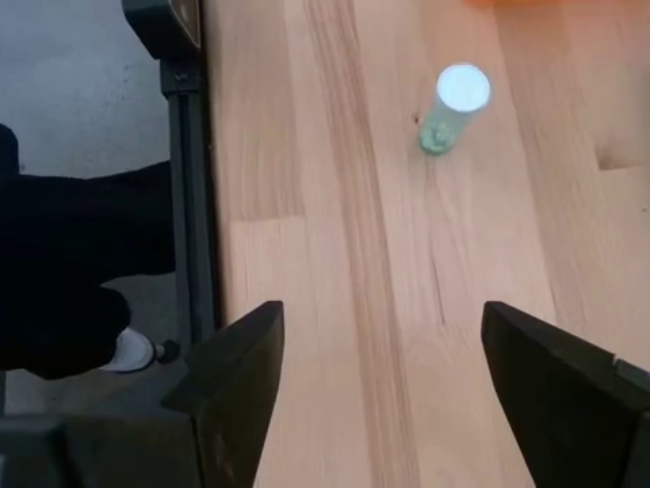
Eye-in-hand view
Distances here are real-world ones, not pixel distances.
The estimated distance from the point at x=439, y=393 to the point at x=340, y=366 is 59 millimeters.
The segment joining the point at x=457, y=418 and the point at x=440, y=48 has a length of 235 millimeters.
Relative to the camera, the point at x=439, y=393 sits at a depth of 248 millimeters.
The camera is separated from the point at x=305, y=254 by 267 millimeters.
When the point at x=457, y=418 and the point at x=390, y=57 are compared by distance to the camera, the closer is the point at x=457, y=418.
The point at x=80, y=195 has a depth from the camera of 554 millimeters.
